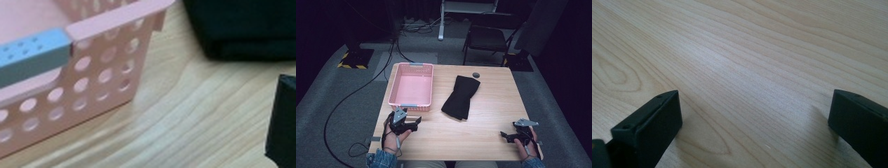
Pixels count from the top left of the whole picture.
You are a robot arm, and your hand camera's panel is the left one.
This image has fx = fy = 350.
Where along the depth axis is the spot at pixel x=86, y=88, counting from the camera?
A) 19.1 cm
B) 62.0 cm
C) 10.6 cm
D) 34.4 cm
A
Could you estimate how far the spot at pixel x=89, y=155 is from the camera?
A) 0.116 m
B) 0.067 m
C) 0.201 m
C
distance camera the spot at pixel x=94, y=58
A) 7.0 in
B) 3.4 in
A
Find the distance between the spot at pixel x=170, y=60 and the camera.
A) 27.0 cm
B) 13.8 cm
A
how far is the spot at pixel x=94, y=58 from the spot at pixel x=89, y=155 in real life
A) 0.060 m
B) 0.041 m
A
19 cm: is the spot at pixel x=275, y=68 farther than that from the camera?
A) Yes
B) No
A
